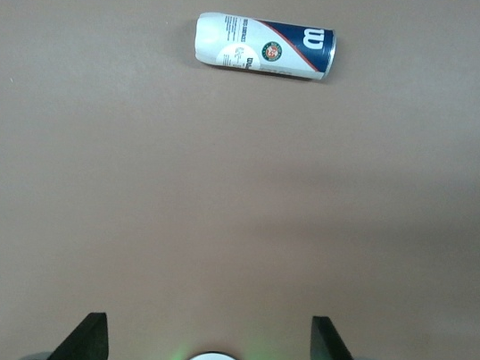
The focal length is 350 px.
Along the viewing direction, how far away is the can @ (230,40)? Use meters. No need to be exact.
around 0.52 meters
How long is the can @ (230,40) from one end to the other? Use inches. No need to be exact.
around 8 inches
